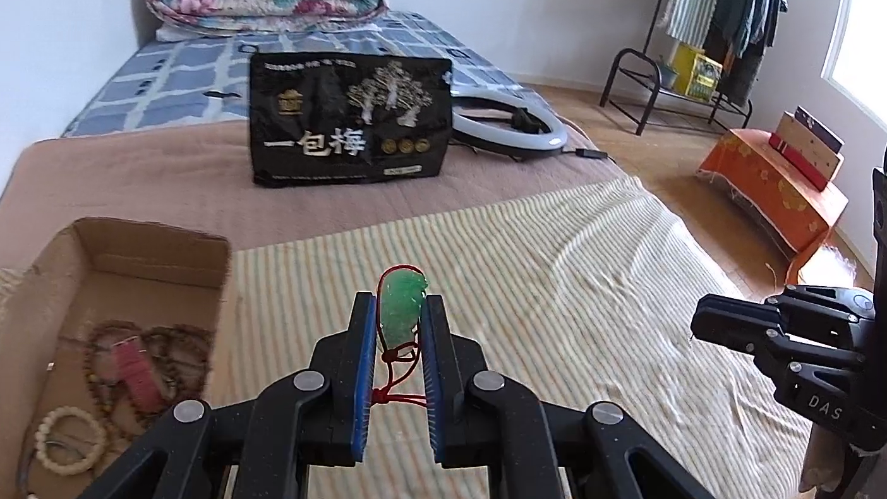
To move the metal rack seen at [652, 86] toward the frame edge it is already nearest, should the wrist yaw right or left? left
Assuming x increases rightward, does the metal rack seen at [652, 86] have a smaller x-coordinate than the image's centre pixel? no
